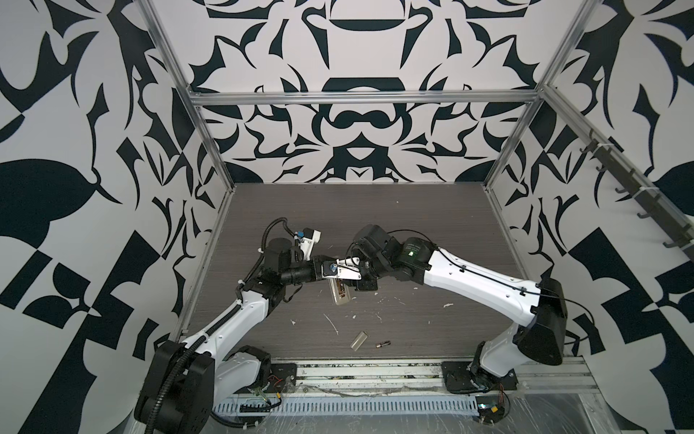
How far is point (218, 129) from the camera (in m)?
1.051
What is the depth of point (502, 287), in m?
0.455
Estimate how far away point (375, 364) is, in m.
0.785
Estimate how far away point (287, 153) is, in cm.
115.0
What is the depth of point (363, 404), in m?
0.720
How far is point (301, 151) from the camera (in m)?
1.133
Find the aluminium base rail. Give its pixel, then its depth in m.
(336, 377), 0.765 m
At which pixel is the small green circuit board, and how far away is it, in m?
(490, 409), 0.714 m
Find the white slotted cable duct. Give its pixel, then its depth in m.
(248, 404), 0.738 m
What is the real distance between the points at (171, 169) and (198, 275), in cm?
38.9
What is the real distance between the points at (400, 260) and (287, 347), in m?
0.506
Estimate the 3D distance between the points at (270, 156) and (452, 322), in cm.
91.7
